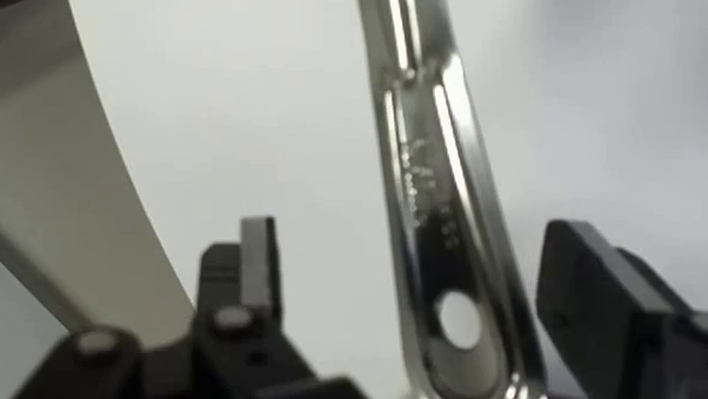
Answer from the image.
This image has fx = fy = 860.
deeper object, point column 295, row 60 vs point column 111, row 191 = Point column 111, row 191.
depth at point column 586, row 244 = 0.16 meters.
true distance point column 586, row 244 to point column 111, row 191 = 1.28 meters.
